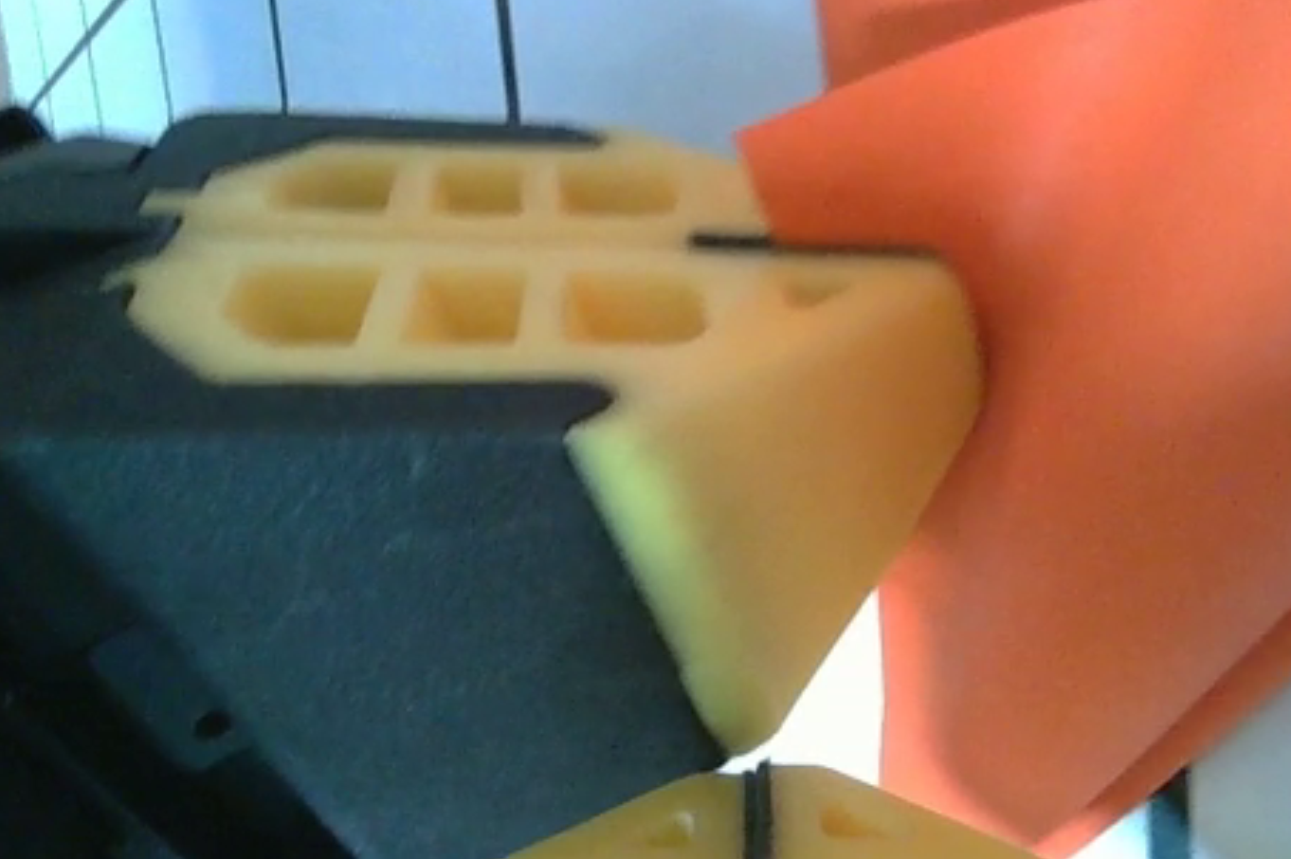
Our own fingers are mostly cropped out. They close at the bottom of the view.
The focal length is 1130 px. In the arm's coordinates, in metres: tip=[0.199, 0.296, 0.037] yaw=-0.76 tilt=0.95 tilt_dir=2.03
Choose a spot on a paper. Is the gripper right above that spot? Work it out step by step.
Paper: pixel (1252, 348)
Where the gripper would land: (961, 743)
Error right in the image ≈ 0.029 m
Error up in the image ≈ 0.041 m
Image right, in the arm's axes = (cos(yaw), sin(yaw)) = (cos(-0.76), sin(-0.76)) = (0.725, -0.689)
Image up, in the arm's axes = (-sin(yaw), cos(yaw)) = (0.689, 0.725)
Move = error right * image right + error up * image up = 0.029 * (0.725, -0.689) + 0.041 * (0.689, 0.725) = (0.049, 0.010) m
New position = tip + move = (0.199, 0.296) + (0.049, 0.010) = (0.248, 0.306) m
Length of the move = sqrt(0.049^2 + 0.010^2) = 0.050 m
Lined up (within 0.02 m)? 0.050 >= 0.02, so no
